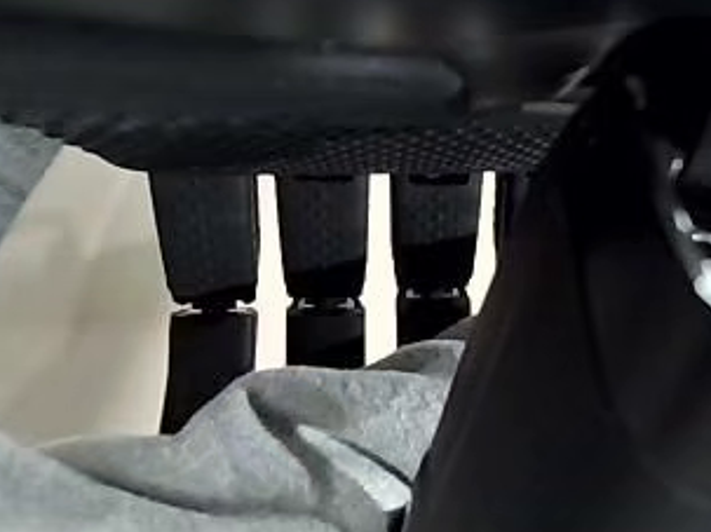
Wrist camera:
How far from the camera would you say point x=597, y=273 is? Roughly 2.4 inches.
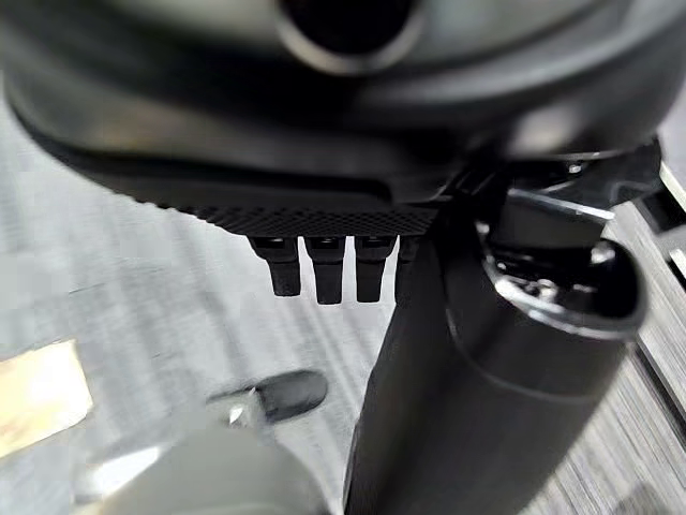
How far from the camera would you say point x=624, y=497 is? Roughly 25.8 inches.
